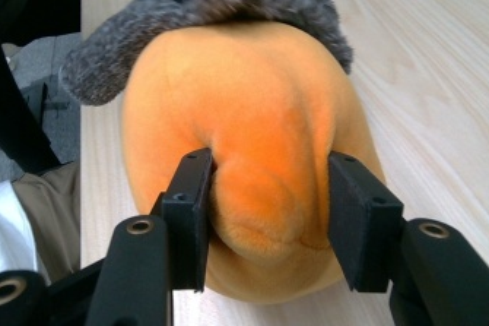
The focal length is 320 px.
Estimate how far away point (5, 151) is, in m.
0.460
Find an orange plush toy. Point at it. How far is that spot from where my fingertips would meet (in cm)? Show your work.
Where the fingertips would meet: pixel (261, 169), depth ~ 11.2 cm
Orange plush toy: pixel (240, 88), depth ~ 9.3 cm
Forward = object depth - fingertip depth = 9.3 - 11.2 = -1.9 cm
Right of the fingertips ~ -0.8 cm
Down from the fingertips ~ -2.5 cm
Total distance = sqrt(forward**2 + right**2 + down**2) = sqrt((-1.9)**2 + (-0.8)**2 + (-2.5)**2) = 3.2 cm
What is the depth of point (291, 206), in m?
0.087
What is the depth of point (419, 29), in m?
0.259
